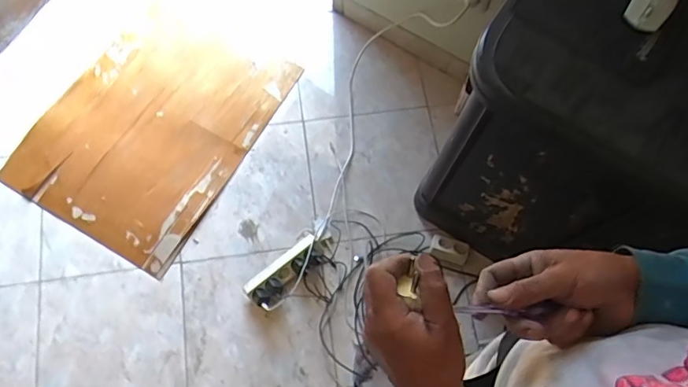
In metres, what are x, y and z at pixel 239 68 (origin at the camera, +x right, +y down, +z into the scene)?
(-0.343, -0.411, 1.690)

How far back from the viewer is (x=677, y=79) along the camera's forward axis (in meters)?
0.79

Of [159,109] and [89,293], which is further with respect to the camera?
[159,109]

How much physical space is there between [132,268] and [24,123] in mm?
624

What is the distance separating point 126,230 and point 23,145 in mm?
466

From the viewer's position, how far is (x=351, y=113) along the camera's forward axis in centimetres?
169.6

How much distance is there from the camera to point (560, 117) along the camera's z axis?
768mm

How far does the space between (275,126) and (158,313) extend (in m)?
0.68

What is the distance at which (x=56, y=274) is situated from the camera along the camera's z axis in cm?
148.7

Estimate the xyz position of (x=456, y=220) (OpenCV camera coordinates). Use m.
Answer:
(0.317, 0.076, 1.442)

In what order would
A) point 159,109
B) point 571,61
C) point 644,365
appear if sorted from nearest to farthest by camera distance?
point 644,365 < point 571,61 < point 159,109

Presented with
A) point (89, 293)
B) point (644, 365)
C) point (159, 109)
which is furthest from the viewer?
point (159, 109)

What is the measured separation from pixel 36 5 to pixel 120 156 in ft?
2.16

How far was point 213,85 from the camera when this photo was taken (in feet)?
5.43

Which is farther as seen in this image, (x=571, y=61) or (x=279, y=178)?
(x=279, y=178)

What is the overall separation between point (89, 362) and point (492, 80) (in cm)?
128.2

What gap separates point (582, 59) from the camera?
797mm

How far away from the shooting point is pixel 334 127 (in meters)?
1.68

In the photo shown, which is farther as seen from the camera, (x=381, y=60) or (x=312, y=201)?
(x=381, y=60)

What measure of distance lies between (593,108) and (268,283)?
964 millimetres

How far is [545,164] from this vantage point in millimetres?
941

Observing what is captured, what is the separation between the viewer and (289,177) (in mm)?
1597

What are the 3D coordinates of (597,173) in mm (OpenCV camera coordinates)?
(418, -33, 848)
